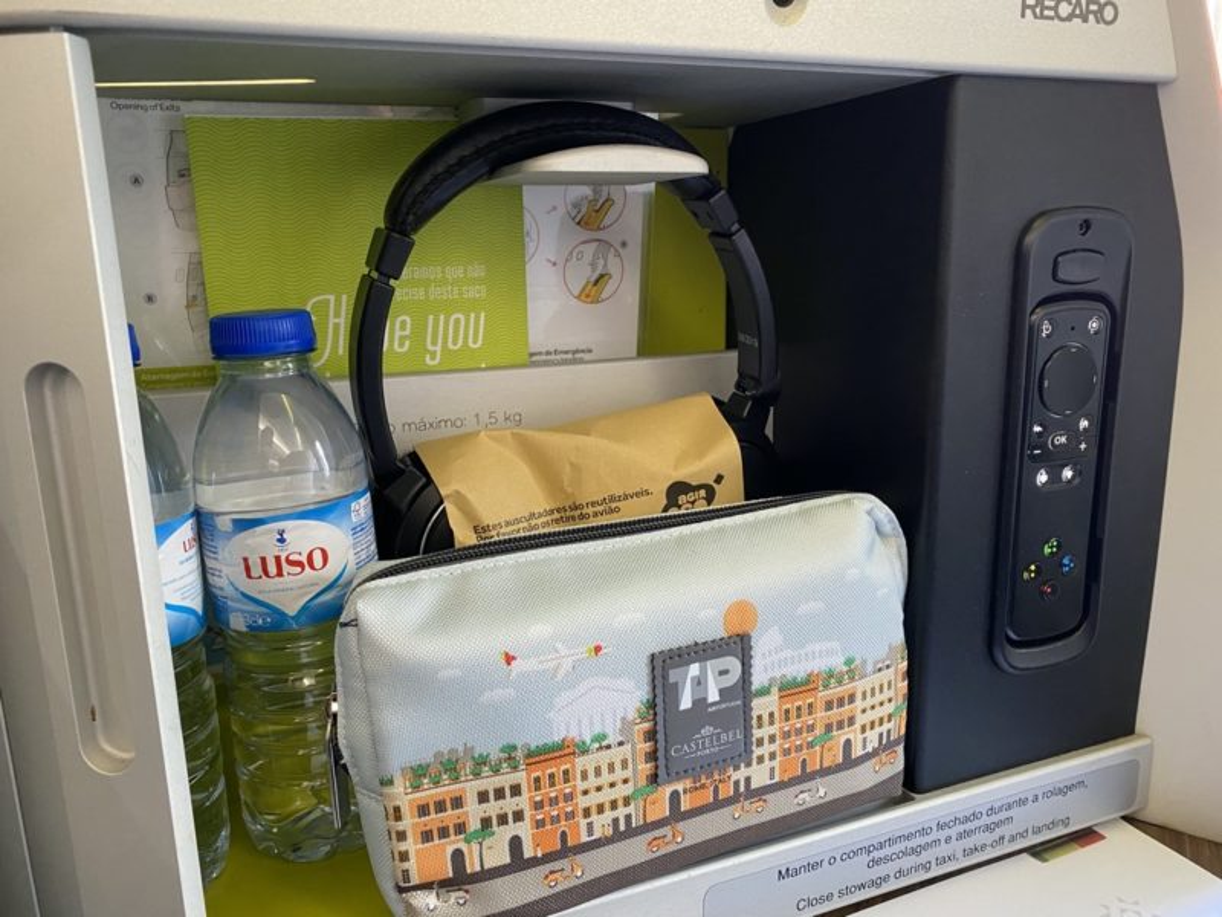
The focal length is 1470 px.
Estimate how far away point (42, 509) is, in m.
0.369
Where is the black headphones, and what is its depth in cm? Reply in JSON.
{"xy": [471, 167], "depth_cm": 46.2}
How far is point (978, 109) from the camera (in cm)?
45.0
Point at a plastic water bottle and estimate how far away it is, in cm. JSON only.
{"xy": [187, 633], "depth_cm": 43.8}
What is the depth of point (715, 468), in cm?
51.0
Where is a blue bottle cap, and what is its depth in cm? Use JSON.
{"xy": [261, 333], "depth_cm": 43.8}
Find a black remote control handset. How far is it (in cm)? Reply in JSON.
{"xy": [1059, 434], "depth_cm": 48.3}
